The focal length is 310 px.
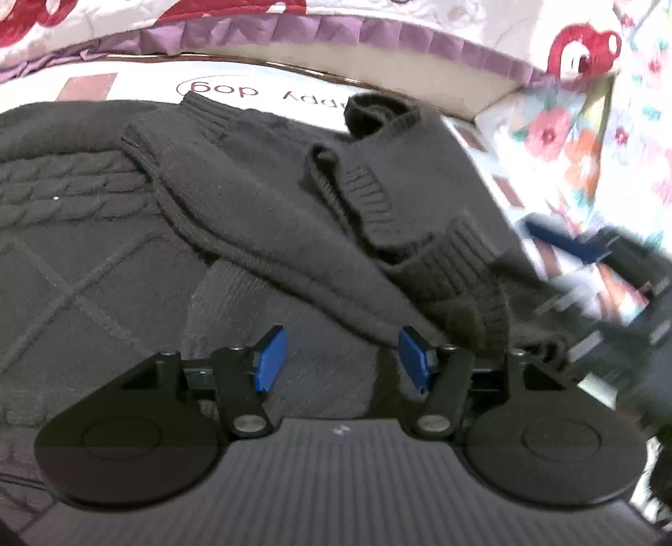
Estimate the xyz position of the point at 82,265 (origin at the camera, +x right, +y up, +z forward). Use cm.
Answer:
(-15.3, -0.2, 14.2)

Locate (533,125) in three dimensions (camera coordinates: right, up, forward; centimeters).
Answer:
(46.7, 33.0, 59.7)

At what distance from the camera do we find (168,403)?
6.3cm

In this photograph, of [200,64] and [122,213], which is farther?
[200,64]

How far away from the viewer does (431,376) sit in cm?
9.6

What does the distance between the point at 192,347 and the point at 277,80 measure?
355 mm

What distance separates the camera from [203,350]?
143 mm

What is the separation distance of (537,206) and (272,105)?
20.23 inches

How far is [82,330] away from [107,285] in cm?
3.2

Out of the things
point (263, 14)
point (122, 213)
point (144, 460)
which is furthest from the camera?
point (263, 14)

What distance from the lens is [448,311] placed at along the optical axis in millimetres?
186

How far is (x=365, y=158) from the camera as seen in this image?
246 mm

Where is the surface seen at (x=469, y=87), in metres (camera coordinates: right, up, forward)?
(0.260, 0.347, 0.517)

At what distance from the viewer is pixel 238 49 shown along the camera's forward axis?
33.9 centimetres

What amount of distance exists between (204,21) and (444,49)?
36.7 centimetres

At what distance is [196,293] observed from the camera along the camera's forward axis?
0.540 ft

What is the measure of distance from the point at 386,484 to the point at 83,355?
0.524 feet

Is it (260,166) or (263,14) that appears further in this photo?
(263,14)

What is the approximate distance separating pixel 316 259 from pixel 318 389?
74 millimetres

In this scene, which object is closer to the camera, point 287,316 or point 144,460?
point 144,460

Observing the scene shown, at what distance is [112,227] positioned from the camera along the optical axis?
16.4cm

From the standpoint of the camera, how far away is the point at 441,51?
0.412 meters

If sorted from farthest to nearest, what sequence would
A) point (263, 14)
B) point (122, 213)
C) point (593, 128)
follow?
point (593, 128) > point (263, 14) > point (122, 213)
